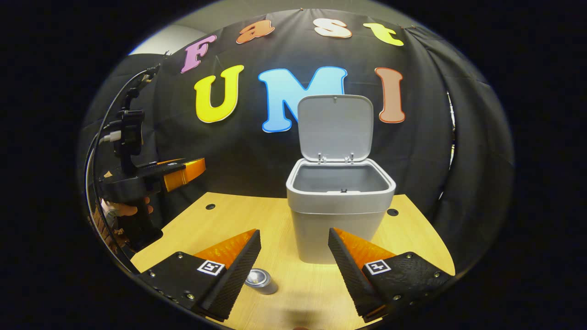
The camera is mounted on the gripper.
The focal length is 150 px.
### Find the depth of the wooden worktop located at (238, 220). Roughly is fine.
51 cm

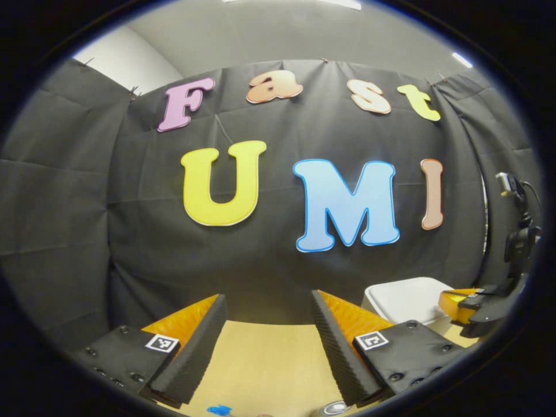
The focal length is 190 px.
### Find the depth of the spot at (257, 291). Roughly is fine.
61 cm

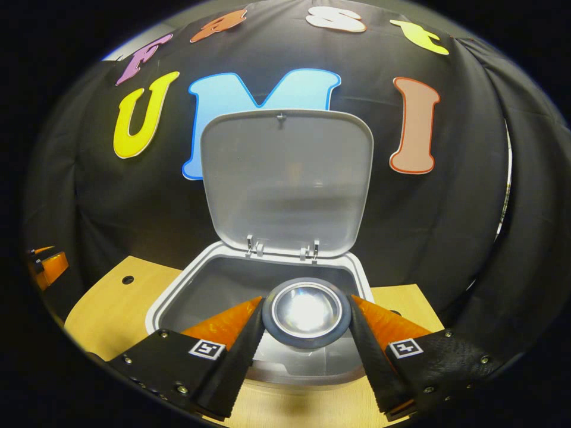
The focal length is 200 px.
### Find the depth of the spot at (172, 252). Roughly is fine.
50 cm

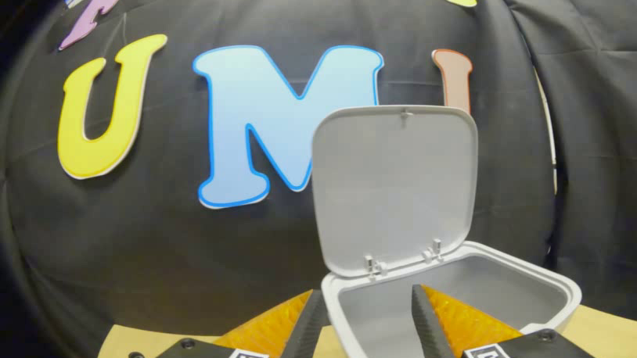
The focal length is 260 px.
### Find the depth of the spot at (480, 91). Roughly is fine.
55 cm

